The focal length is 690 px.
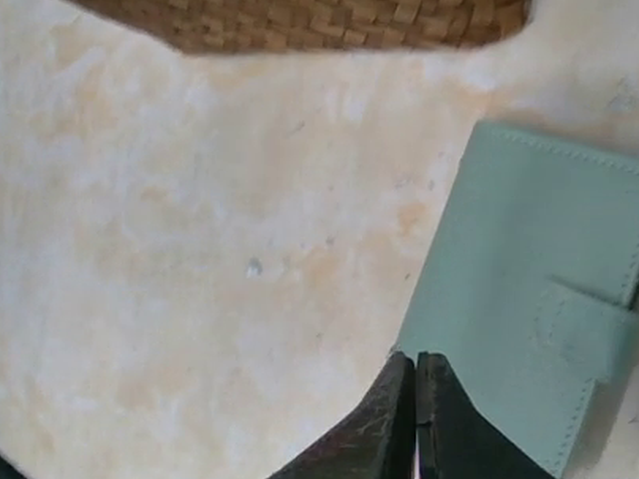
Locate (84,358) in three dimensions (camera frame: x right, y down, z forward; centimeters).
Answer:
(-12.3, 6.4, 38.8)

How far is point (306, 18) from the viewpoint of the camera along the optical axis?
0.252 metres

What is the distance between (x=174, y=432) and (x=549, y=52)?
24.1cm

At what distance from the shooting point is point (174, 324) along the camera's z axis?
13.55 inches

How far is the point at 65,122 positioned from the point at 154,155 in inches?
3.33

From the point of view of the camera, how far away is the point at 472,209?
0.748ft

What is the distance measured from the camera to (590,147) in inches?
7.79

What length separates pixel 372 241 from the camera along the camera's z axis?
272 millimetres

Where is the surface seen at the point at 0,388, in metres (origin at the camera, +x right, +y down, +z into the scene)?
(-0.187, 0.089, 0.440)

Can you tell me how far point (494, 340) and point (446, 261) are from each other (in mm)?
35

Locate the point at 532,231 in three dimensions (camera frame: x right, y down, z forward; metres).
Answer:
(0.067, -0.003, 0.207)

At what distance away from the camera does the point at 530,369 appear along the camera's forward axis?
20.0 centimetres

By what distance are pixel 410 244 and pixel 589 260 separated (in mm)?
81

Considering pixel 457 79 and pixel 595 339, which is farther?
pixel 457 79

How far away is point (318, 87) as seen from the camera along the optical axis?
297mm

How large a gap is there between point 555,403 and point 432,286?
0.204ft

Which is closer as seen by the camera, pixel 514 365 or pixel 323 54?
pixel 514 365

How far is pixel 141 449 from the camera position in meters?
0.353

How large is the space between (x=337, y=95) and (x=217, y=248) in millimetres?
93

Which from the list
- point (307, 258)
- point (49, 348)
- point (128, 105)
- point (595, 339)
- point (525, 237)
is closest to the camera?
point (595, 339)

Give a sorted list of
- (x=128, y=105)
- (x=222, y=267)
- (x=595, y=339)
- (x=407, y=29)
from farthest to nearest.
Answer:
1. (x=128, y=105)
2. (x=222, y=267)
3. (x=407, y=29)
4. (x=595, y=339)

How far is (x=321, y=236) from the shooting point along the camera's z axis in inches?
11.39
